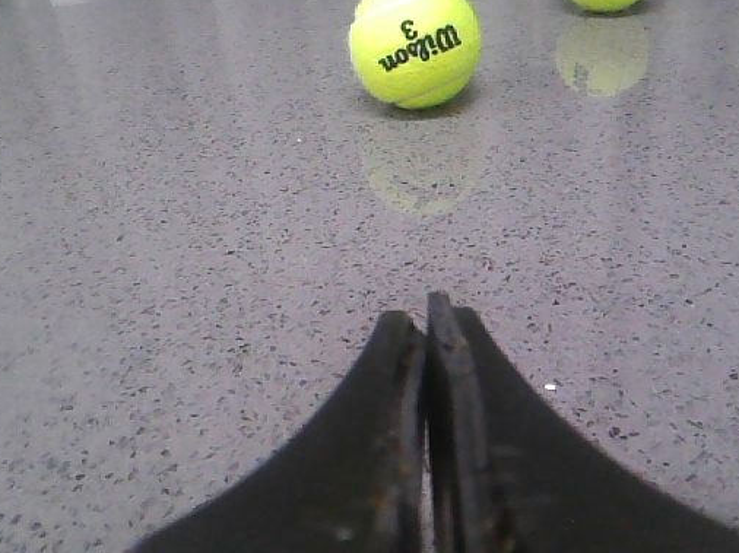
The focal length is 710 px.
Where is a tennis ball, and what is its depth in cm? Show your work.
Pixel: (414, 40)
Endpoints: (349, 40), (479, 40)
Size in the image = 479 − 349 = 130 px
Real size ≈ 6.5 cm
Depth = focal length × real size / size in the image = 710 × 6.5 / 130 = 35.5 cm
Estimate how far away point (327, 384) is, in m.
0.204
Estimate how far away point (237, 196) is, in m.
0.307
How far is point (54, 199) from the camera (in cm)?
31.5
